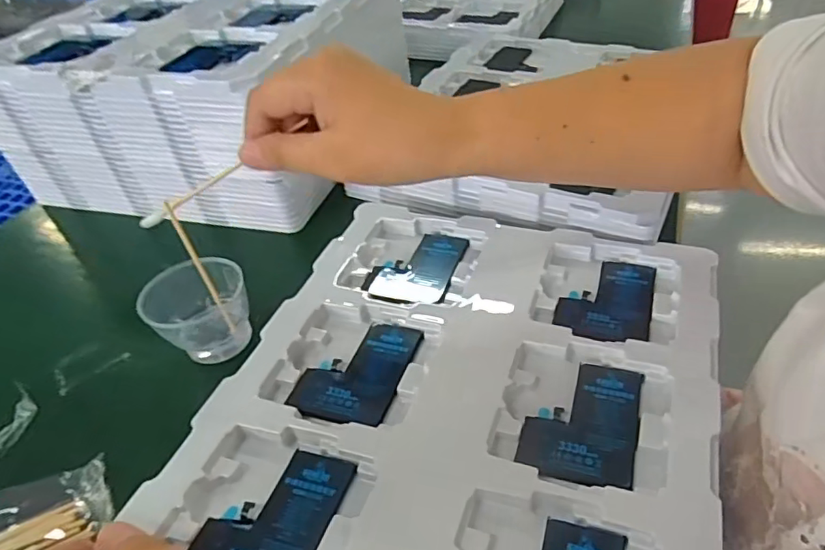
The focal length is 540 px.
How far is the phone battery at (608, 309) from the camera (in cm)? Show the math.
Endpoints: (555, 306), (653, 305)
Physical span ≈ 6.6 cm
Apparent span = √((653 − 555)² + (306 − 305)²) = 98 px
Depth = focal length × physical span ÷ apparent span = 540 × 6.6 ÷ 98 = 36.4 cm
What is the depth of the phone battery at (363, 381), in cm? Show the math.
Endpoints: (380, 323), (331, 422)
Physical span ≈ 6.9 cm
Apparent span = √((380 − 331)² + (422 − 323)²) = 110 px
Depth = focal length × physical span ÷ apparent span = 540 × 6.9 ÷ 110 = 33.9 cm
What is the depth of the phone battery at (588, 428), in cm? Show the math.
Endpoints: (521, 428), (639, 428)
Physical span ≈ 6.6 cm
Apparent span = 639 − 521 = 118 px
Depth = focal length × physical span ÷ apparent span = 540 × 6.6 ÷ 118 = 30.2 cm
